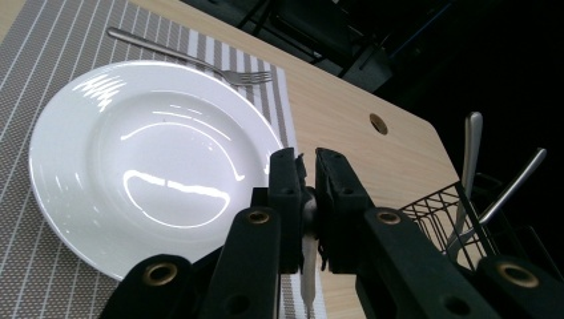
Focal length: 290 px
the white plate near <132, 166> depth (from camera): 0.242 metres
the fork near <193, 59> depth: 0.348 metres
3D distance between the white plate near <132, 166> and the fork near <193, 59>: 0.167 metres
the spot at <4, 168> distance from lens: 0.198 metres
